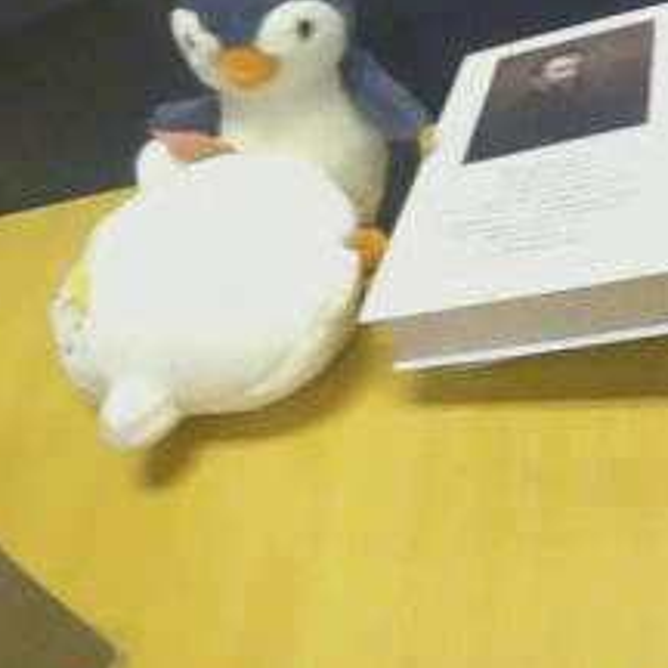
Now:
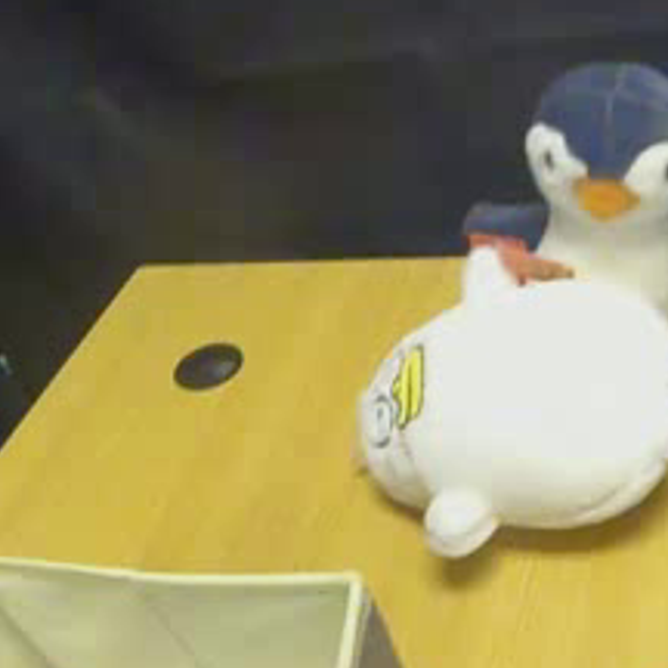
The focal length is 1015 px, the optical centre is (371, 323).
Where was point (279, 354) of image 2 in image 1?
[24, 291]
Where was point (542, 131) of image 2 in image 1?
[180, 14]
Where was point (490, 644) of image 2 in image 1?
[187, 541]
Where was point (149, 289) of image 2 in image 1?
out of view
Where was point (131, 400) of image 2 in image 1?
out of view
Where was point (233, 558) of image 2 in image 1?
out of view
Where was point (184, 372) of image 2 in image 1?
out of view
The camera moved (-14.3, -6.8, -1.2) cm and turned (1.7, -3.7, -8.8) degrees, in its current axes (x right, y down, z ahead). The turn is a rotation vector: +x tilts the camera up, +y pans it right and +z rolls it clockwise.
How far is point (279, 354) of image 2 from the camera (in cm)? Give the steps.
In image 1: (24, 291)
Lens distortion: too large to triangulate
Depth by eye: about 78.4 cm
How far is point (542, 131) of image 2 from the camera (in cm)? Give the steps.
In image 1: (180, 14)
Lens distortion: too large to triangulate
Depth by eye: about 58.4 cm
